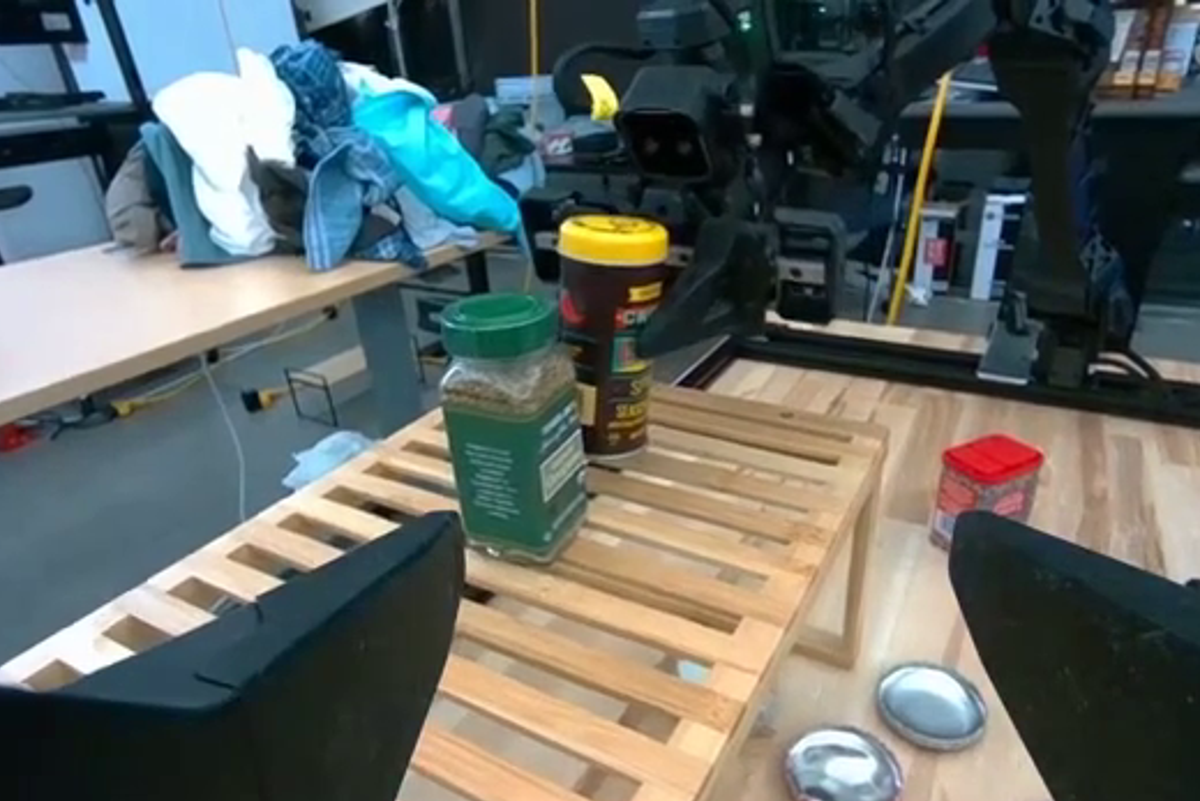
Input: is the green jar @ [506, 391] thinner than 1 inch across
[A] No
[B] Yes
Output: [A] No
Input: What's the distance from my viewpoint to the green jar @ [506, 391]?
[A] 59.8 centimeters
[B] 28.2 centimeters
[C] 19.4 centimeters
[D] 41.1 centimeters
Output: [B] 28.2 centimeters
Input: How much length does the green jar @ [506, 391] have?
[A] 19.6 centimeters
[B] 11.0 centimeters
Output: [B] 11.0 centimeters
